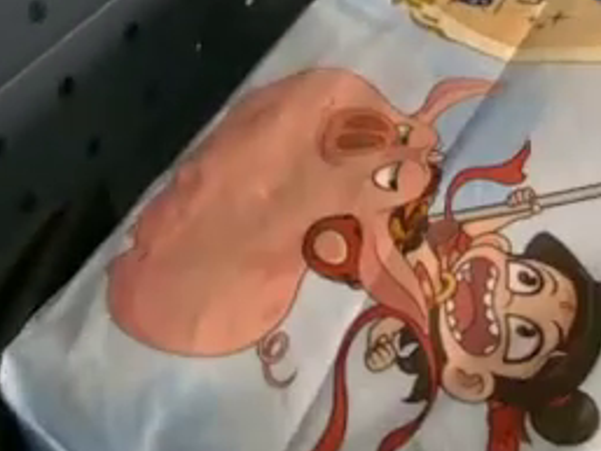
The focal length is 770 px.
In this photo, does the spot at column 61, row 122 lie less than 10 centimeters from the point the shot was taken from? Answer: no
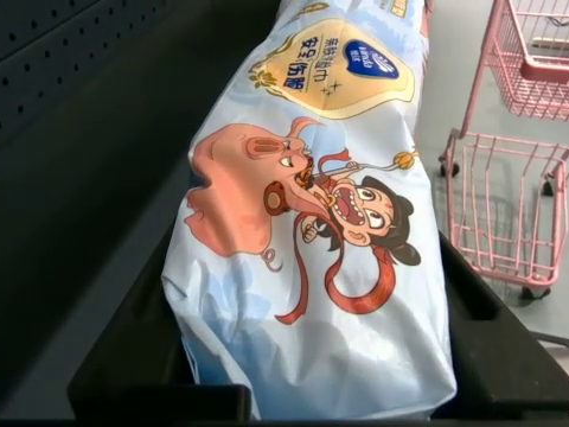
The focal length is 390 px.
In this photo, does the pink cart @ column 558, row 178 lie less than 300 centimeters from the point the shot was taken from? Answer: yes
